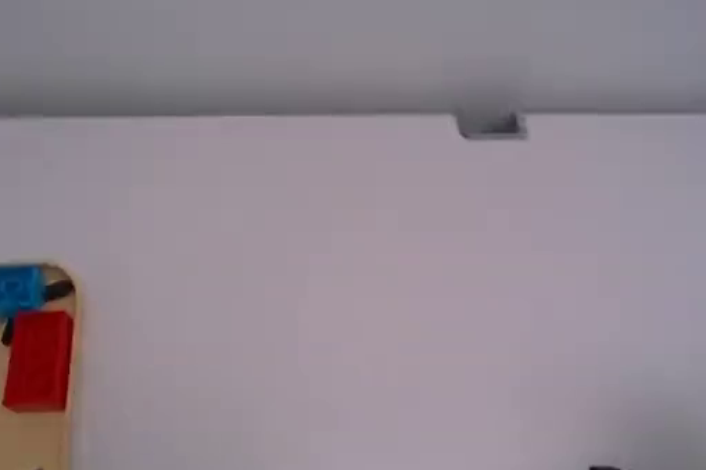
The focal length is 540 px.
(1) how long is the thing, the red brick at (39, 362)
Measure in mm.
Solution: Judging from the image, the red brick at (39, 362) is about 67 mm long.
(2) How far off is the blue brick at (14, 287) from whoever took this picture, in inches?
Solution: The distance between the lens and the blue brick at (14, 287) is 14.6 in.
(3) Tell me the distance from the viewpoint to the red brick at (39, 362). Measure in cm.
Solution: The estimated depth of the red brick at (39, 362) from the camera is 35.3 cm.
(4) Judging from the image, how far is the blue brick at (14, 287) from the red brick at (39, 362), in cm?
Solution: The blue brick at (14, 287) and the red brick at (39, 362) sit about 5.9 cm from each other.
